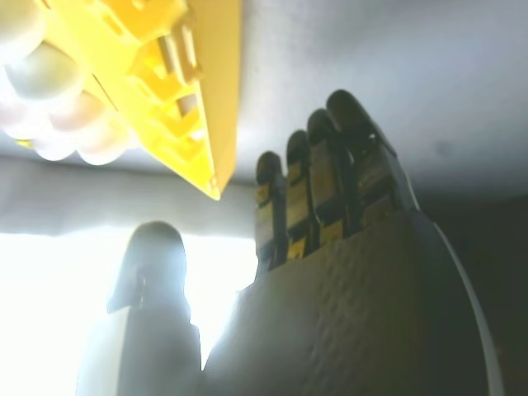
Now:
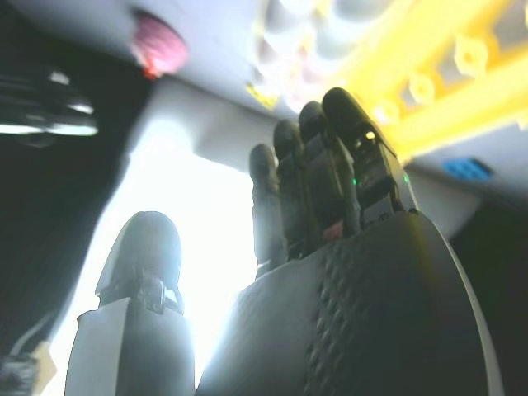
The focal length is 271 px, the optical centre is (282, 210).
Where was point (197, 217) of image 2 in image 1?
[12, 308]
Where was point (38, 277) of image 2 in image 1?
out of view
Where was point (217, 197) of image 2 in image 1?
[33, 276]
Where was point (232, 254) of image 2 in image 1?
[71, 337]
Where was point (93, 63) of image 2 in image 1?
out of view
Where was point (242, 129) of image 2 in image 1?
[45, 187]
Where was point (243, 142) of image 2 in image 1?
[51, 202]
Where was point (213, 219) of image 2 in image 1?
[34, 303]
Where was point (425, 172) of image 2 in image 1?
[255, 182]
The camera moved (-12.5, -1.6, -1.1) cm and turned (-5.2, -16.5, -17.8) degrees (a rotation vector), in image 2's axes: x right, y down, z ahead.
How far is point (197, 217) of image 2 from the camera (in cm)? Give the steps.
In image 1: (12, 308)
Lens distortion: too large to triangulate
Depth by eye ≈ 47.9 cm
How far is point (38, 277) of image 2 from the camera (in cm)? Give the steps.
In image 1: out of view, so can't triangulate
Depth by eye ≈ 41.9 cm
